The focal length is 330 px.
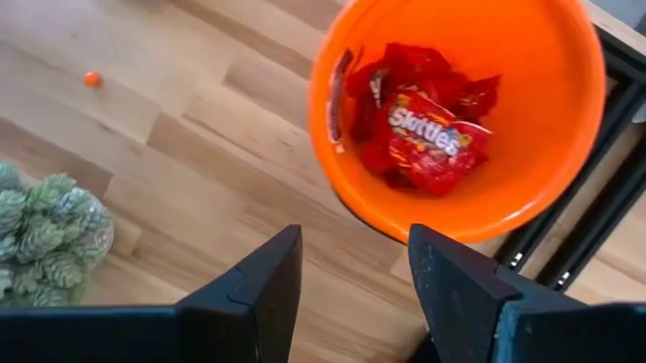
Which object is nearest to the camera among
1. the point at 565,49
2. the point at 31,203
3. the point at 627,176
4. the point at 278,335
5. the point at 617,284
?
the point at 278,335

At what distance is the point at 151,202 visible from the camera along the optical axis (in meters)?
0.344

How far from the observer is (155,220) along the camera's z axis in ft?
1.141

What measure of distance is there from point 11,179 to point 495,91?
1.249 feet

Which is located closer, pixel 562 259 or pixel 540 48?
pixel 540 48

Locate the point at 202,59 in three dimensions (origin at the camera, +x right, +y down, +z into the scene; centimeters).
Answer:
(-12.3, -11.7, 31.2)

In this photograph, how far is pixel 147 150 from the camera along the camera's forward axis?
0.332 meters

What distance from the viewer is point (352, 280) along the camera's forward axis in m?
0.360

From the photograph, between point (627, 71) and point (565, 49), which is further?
point (627, 71)

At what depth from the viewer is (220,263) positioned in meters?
0.358

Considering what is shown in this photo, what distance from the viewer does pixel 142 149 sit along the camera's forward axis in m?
0.332

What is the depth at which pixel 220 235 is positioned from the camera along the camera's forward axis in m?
0.350

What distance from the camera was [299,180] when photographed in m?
0.337

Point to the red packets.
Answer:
[424,127]

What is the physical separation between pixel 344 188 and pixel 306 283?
0.199 m

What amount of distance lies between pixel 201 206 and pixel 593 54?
341 millimetres

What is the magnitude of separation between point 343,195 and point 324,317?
22.4 cm

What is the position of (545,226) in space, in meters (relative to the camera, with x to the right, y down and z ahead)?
(0.217, 0.046, 0.326)
